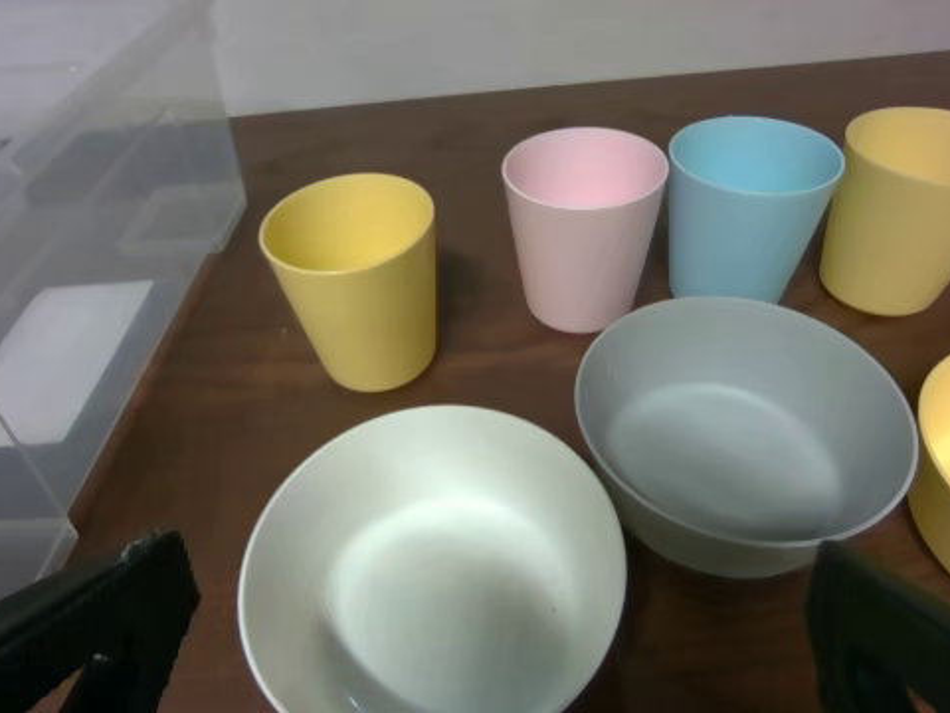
From the fingertips, the distance to the white bowl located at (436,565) comes to 16 cm.
